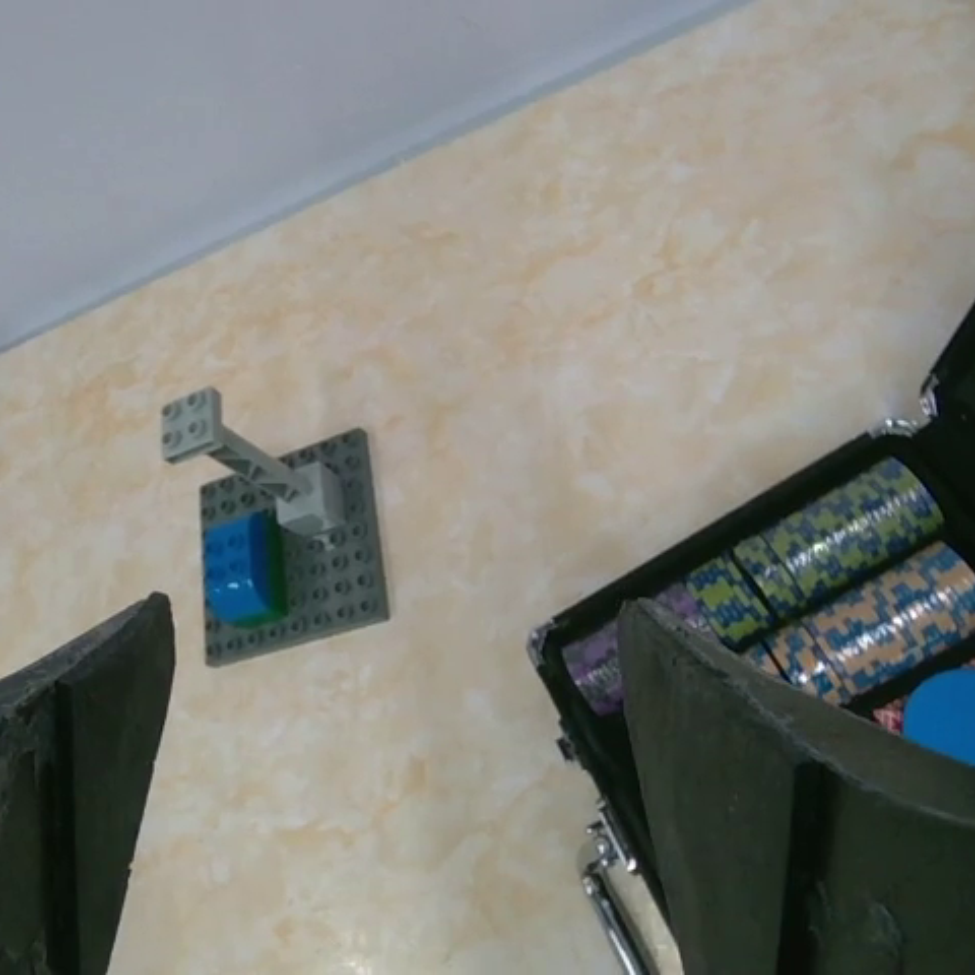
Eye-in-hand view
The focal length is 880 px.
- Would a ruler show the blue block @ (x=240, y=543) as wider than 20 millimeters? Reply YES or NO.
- YES
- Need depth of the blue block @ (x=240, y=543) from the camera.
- 20.6 inches
